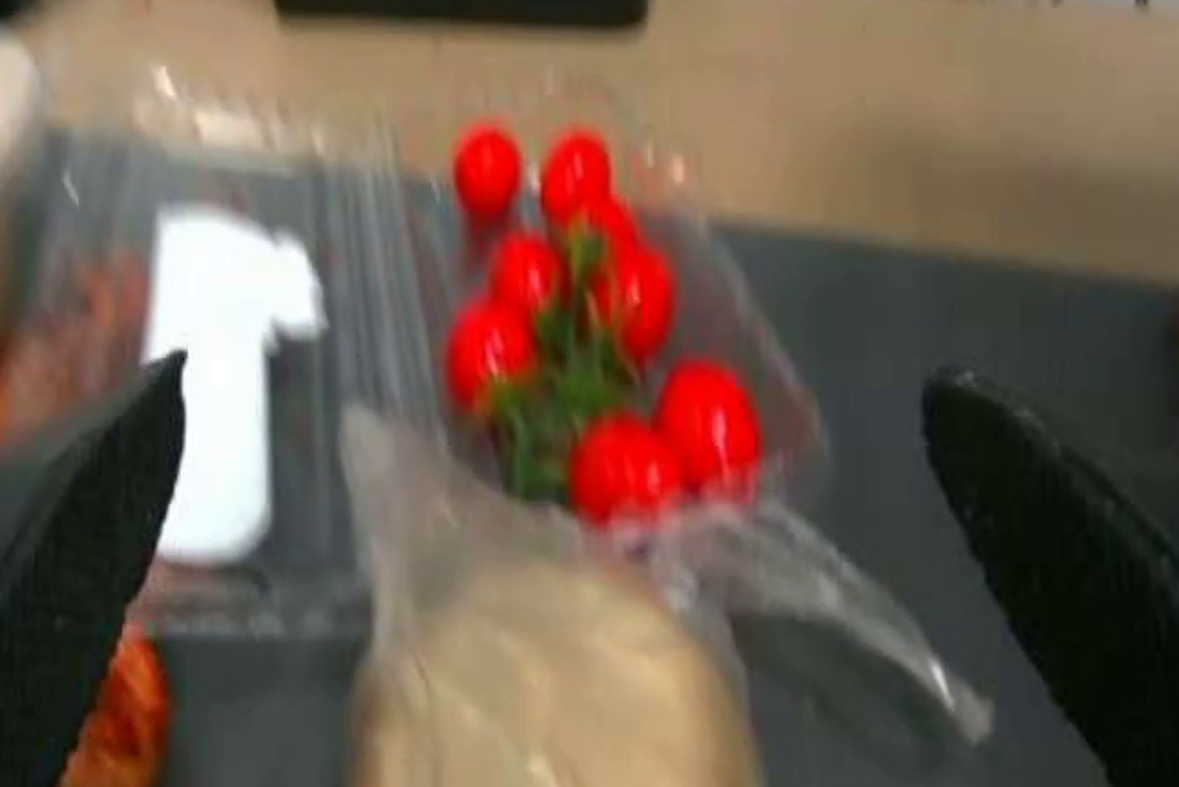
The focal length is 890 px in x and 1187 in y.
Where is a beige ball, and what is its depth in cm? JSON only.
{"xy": [555, 766], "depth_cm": 14.4}
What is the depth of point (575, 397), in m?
0.26
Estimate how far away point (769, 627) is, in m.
0.21
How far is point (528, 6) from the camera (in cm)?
49.2
